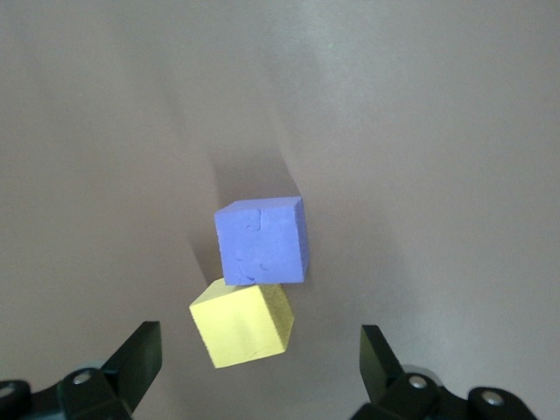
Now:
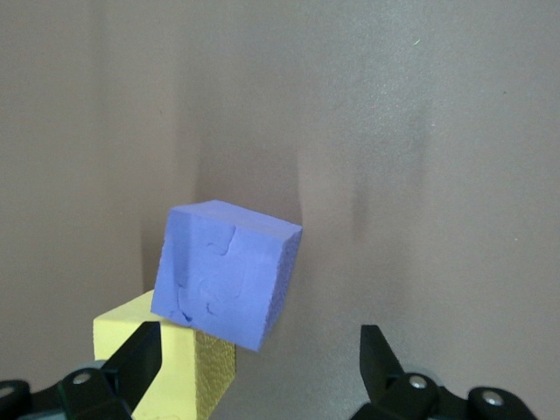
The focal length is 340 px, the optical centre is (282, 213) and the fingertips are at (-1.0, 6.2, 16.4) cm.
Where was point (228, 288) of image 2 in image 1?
[270, 249]
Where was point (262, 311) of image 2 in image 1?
[297, 255]
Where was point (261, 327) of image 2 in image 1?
[300, 265]
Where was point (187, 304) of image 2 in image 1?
[247, 270]
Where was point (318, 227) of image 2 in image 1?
[312, 192]
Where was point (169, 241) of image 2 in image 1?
[221, 234]
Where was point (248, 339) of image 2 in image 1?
[295, 276]
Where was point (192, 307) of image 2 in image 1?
[252, 271]
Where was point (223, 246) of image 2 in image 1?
[257, 224]
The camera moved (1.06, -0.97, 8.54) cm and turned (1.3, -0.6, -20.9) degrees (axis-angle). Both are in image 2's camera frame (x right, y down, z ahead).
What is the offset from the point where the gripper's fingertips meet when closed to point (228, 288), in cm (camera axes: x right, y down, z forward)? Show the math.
Match in image 1: (270, 249)
Lens distortion: small
With the camera's turn undone = (270, 249) rotated by (-1.3, 0.6, 20.9) degrees = (260, 251)
Disparity in y = 251 - 288 = -37 px
Pixels from centre = 251 - 213 = 38 px
Depth = (focal length * move down - pixels from centre * move ahead) / disparity = (340 * (-0.97) - 38 * 8.54) / (-37) = (-329.8 - 324.52) / (-37) = -654.32 / (-37) = 17.7 cm
Right of the camera = (x - centre x) * depth / focal length = (228 - 282) * 17.7 / 340 = -2.8 cm
Down from the camera = (y - centre y) * depth / focal length = (288 - 213) * 17.7 / 340 = 3.9 cm
From the fingertips = (right, down, depth) - fingertips = (-2.8, 3.9, 17.7) - (-1.0, 6.2, 16.4) = (-1.8, -2.3, 1.3) cm
Is that point where the fingertips would close? no
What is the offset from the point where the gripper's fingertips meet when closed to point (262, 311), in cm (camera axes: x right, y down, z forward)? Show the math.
Match in image 1: (297, 255)
Lens distortion: small
With the camera's turn undone = (297, 255) rotated by (-1.3, 0.6, 20.9) degrees = (283, 266)
Disparity in y = 266 - 311 = -45 px
Pixels from centre = 266 - 213 = 53 px
Depth = (focal length * move down - pixels from centre * move ahead) / disparity = (340 * (-0.97) - 53 * 8.54) / (-45) = (-329.8 - 452.62) / (-45) = -782.42 / (-45) = 17.4 cm
Right of the camera = (x - centre x) * depth / focal length = (262 - 282) * 17.4 / 340 = -1.0 cm
Down from the camera = (y - centre y) * depth / focal length = (311 - 213) * 17.4 / 340 = 5.0 cm
From the fingertips = (right, down, depth) - fingertips = (-1.0, 5.0, 17.4) - (-1.0, 6.2, 16.4) = (0.0, -1.2, 1.0) cm
Is that point where the fingertips would close? maybe
